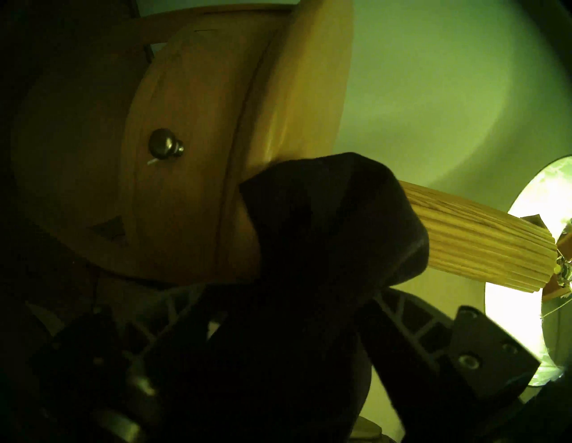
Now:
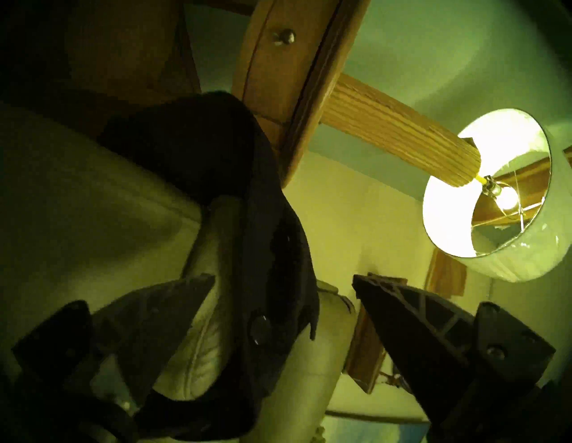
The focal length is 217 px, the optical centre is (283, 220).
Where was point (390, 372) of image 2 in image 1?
out of view
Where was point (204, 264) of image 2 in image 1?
out of view
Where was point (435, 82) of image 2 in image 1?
[465, 145]
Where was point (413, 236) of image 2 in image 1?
hidden
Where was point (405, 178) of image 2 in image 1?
hidden
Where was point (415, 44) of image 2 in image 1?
[431, 103]
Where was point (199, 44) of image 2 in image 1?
hidden
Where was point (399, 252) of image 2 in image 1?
hidden
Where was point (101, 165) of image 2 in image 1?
moved
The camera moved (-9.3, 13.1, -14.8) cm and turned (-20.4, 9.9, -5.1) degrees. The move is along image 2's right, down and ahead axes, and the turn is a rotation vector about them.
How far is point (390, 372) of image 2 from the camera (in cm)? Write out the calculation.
In image 1: out of view, so can't triangulate
Depth ≈ 116.2 cm
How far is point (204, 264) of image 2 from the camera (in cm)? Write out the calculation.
In image 1: out of view, so can't triangulate
Depth ≈ 15.5 cm
